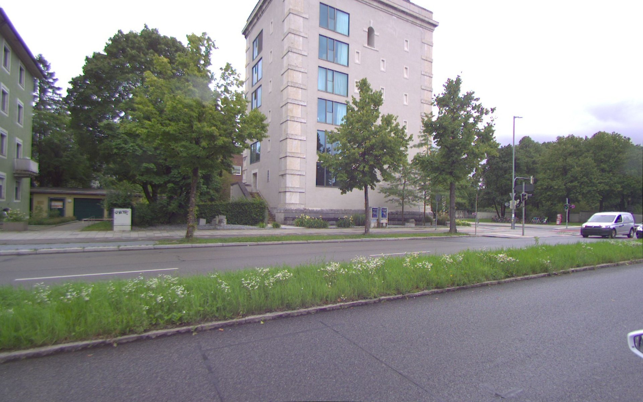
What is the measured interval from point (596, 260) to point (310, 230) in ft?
46.5

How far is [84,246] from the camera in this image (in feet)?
39.9

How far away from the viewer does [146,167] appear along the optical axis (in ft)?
61.9

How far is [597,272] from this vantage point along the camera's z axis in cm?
788

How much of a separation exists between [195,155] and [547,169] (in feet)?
195

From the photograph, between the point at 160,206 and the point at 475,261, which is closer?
the point at 475,261

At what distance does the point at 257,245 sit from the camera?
13866mm

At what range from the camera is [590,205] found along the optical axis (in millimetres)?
64785

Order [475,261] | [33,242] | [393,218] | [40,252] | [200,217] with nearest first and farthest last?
[475,261] → [40,252] → [33,242] → [200,217] → [393,218]

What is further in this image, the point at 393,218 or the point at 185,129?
the point at 393,218

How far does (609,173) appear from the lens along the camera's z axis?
5164 centimetres

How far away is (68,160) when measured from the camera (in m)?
34.2

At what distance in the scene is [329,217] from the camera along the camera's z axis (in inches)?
1172

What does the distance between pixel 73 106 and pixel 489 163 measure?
61.2 m

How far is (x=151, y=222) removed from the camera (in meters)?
19.9

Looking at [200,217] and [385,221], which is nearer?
[200,217]

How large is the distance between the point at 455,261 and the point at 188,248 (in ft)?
30.9

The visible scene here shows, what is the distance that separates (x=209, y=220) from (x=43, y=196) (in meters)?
20.6

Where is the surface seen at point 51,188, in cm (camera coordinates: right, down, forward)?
(-2628, -136, 3176)

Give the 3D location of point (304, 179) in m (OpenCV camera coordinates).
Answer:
(-1.75, -2.09, 29.33)

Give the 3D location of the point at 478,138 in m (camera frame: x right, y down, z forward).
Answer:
(11.14, -4.48, 23.82)

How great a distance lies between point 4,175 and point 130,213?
12.1 metres

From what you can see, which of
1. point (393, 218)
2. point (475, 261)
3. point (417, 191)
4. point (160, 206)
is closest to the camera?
point (475, 261)
